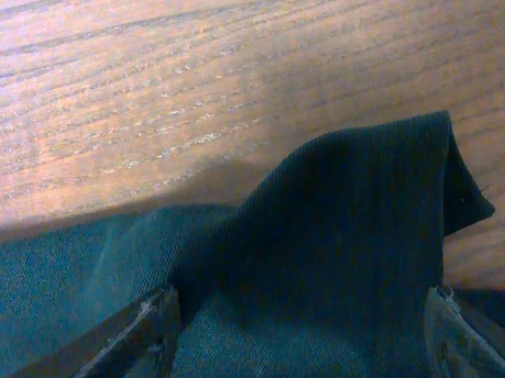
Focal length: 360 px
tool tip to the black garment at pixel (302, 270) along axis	19 mm.
